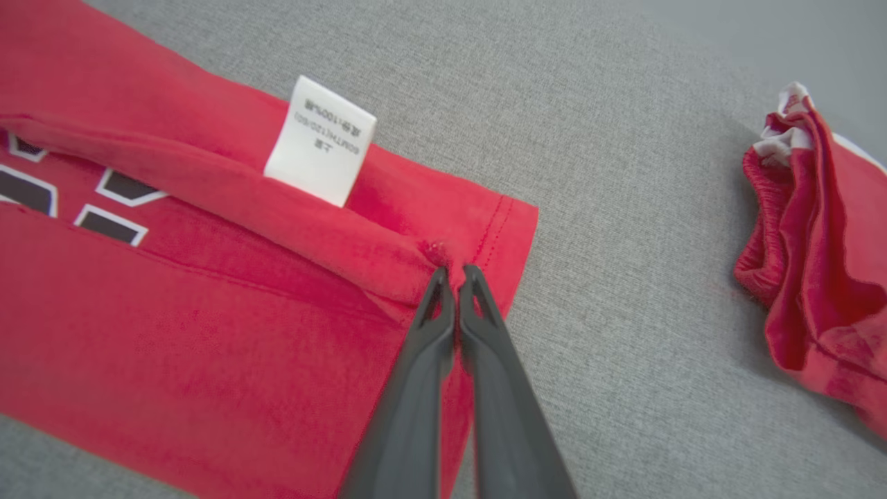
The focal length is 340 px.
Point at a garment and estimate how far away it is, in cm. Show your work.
Position in the image: (174, 326)
Endpoints: (115, 462), (280, 99)
Span in pixels = sqrt((280 - 115)^2 + (462 - 99)^2) = 399 px
Physical span ≈ 15.2 cm
Distance from the camera = focal length * physical span / span in pixels = 340 * 15.2 / 399 = 13.0 cm
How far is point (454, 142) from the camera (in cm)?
17.2
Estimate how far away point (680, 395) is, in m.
0.153
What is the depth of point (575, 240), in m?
0.168
